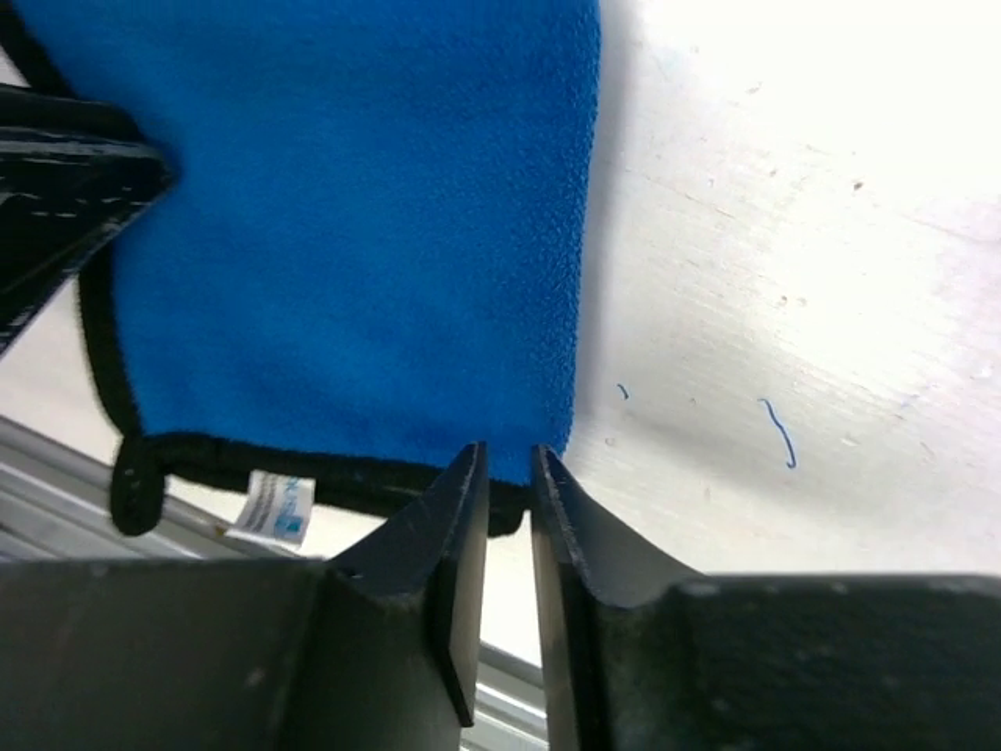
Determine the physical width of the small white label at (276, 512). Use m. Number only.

0.020

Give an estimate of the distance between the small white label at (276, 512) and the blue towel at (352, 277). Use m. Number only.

0.076

